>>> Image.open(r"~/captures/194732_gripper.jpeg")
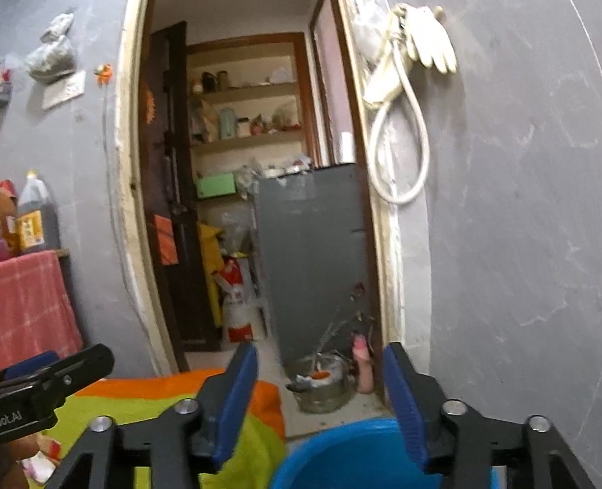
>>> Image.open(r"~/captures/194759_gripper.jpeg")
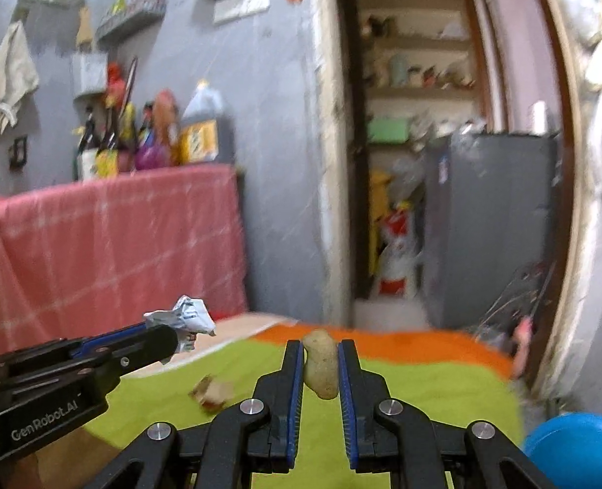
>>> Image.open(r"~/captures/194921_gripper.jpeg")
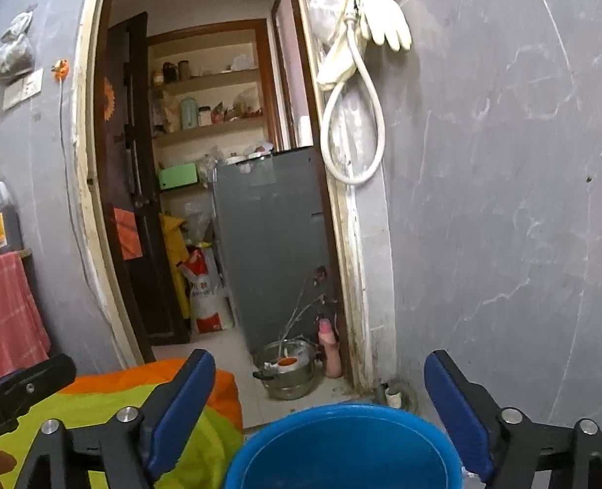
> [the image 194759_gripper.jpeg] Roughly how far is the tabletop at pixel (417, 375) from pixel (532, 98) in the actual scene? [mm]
The segment joining the tabletop at pixel (417, 375) and pixel (532, 98) has a length of 1496 millimetres.
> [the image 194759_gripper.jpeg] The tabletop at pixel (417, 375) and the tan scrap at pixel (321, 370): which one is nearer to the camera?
Of the two, the tabletop at pixel (417, 375) and the tan scrap at pixel (321, 370), the one nearest the camera is the tan scrap.
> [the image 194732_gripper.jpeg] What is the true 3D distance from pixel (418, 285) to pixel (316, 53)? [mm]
The segment joining pixel (418, 285) and pixel (316, 53) has a length of 1753 millimetres.
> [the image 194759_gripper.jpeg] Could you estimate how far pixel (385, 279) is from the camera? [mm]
The estimated depth of pixel (385, 279) from the camera is 1641 millimetres.
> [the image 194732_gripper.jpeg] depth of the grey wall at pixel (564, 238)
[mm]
The estimated depth of the grey wall at pixel (564, 238) from the camera is 359 millimetres.
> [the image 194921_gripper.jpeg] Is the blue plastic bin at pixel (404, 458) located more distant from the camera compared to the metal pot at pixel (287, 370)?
No
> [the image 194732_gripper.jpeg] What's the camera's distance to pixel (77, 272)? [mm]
Seen from the camera, pixel (77, 272) lies at a depth of 705 millimetres.
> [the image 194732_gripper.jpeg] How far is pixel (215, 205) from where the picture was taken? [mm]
The camera is separated from pixel (215, 205) by 1889 millimetres.
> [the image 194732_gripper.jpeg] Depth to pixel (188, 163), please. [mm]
The range from the camera to pixel (188, 163) is 1584 millimetres.
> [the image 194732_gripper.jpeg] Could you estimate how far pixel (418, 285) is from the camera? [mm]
The picture puts pixel (418, 285) at a depth of 854 millimetres.
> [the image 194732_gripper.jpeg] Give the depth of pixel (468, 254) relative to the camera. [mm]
Pixel (468, 254) has a depth from the camera of 653 millimetres.
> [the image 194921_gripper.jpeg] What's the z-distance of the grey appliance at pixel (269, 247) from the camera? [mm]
Seen from the camera, the grey appliance at pixel (269, 247) lies at a depth of 1180 millimetres.
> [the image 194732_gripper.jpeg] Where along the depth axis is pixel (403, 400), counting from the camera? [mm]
Seen from the camera, pixel (403, 400) lies at a depth of 87 millimetres.
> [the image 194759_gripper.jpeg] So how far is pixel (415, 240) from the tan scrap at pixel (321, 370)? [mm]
The Euclidean distance from pixel (415, 240) to the tan scrap at pixel (321, 370) measures 1612 millimetres.
